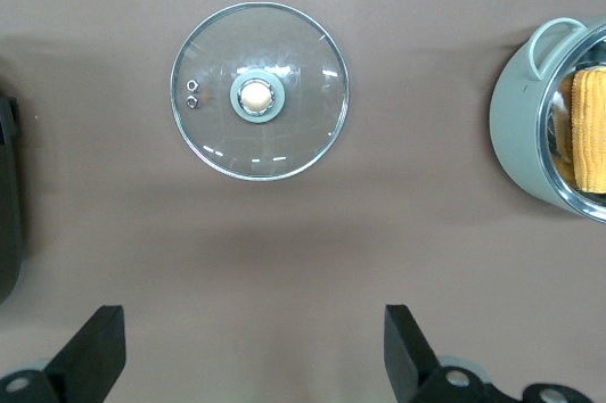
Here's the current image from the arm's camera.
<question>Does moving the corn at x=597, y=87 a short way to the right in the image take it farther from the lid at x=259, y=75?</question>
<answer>Yes.</answer>
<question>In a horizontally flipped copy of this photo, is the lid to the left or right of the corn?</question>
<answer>Right.</answer>
